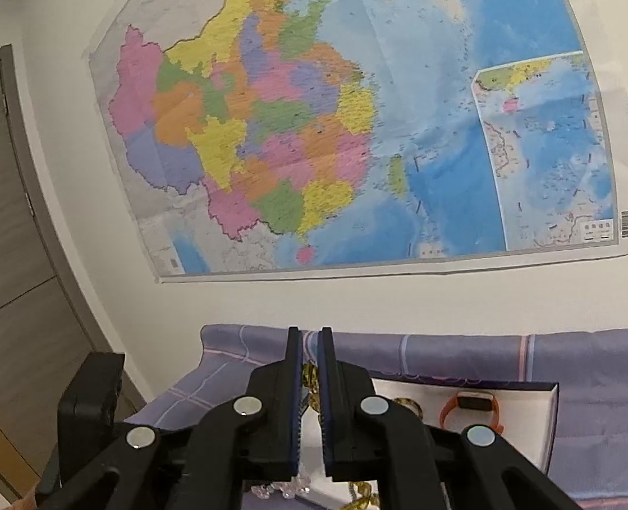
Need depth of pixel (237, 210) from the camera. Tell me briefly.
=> Pixel (237, 210) appears at a camera distance of 54.9cm.
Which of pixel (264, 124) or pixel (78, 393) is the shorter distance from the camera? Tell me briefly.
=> Between pixel (264, 124) and pixel (78, 393), the lens is nearest to pixel (78, 393).
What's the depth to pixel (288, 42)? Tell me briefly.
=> The camera sees pixel (288, 42) at a depth of 36.8cm.
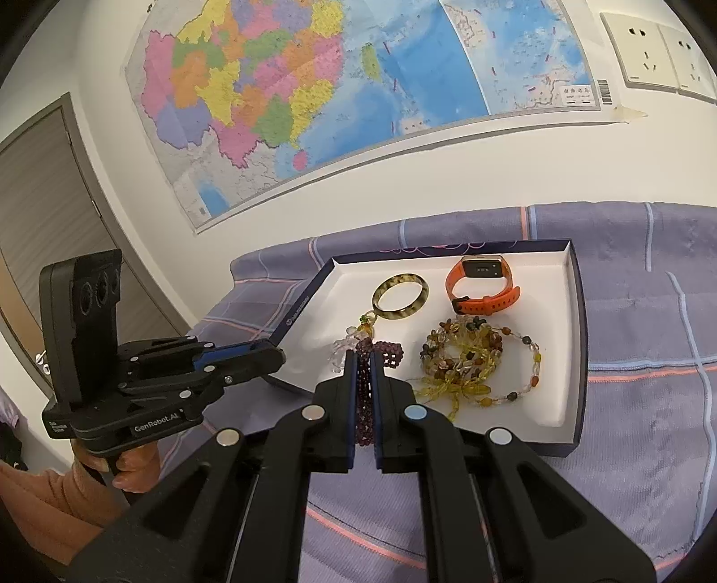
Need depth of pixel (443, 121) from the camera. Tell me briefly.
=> Pixel (443, 121) appears at a camera distance of 26.0cm.
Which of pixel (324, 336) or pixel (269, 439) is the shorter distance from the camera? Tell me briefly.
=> Between pixel (324, 336) and pixel (269, 439), the lens is nearest to pixel (269, 439).
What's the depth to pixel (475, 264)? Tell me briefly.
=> The camera sees pixel (475, 264) at a depth of 25.3cm.
